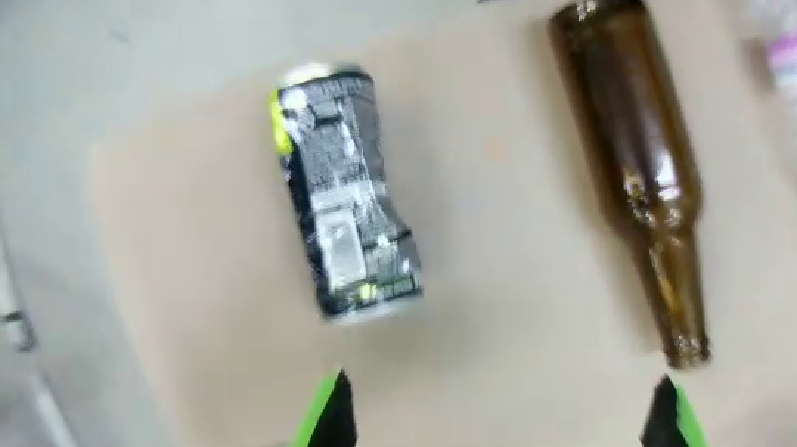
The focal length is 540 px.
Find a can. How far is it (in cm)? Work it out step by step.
Position in the image: (343, 211)
Edge pixels: (311, 63), (376, 312)
Size in pixels = √((376 - 311)² + (312 - 63)²) = 257 px
Physical size ≈ 11.8 cm
Depth = focal length · physical size / size in pixels = 540 · 11.8 / 257 = 24.8 cm
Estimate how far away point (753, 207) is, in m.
0.297
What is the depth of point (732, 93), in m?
0.288
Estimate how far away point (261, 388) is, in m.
0.283
